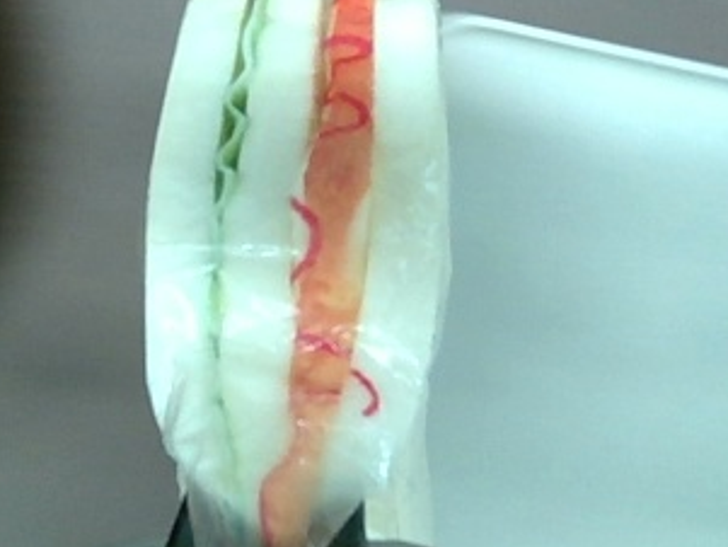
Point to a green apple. not found
Check whether the camera can see a sandwich. yes
